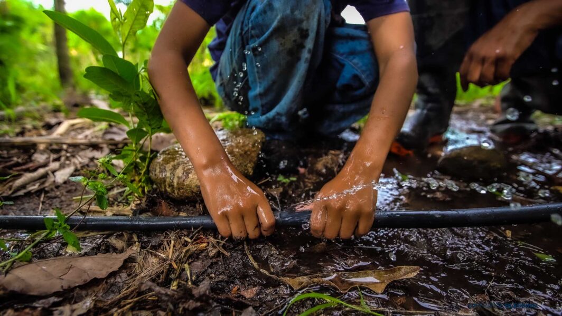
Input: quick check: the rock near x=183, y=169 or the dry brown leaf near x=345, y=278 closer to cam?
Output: dry brown leaf
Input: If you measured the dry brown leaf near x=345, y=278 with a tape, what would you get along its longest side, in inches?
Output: 7.2
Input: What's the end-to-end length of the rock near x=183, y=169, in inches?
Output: 7.3
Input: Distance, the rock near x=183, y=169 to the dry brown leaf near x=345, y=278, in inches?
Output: 11.0
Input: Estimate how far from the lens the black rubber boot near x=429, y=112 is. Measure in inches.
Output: 33.5
